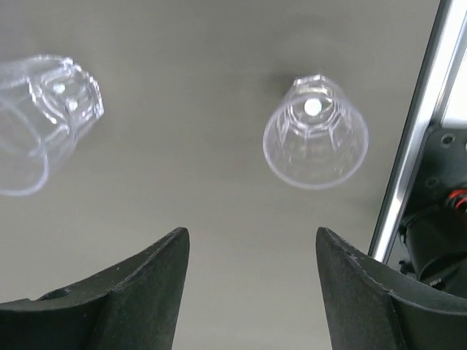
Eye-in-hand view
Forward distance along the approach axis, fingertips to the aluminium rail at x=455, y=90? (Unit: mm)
around 126 millimeters
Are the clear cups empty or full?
The clear cups look empty.
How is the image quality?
Slightly soft and grainy
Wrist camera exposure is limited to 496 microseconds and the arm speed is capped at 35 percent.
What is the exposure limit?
The exposure limit is 496 microseconds.
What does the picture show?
Two clear plastic cups on a plain grey surface, with black gripper fingers at the bottom and a metal rail beside dark equipment on the right.
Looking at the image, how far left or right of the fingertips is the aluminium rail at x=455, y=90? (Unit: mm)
149 millimeters right
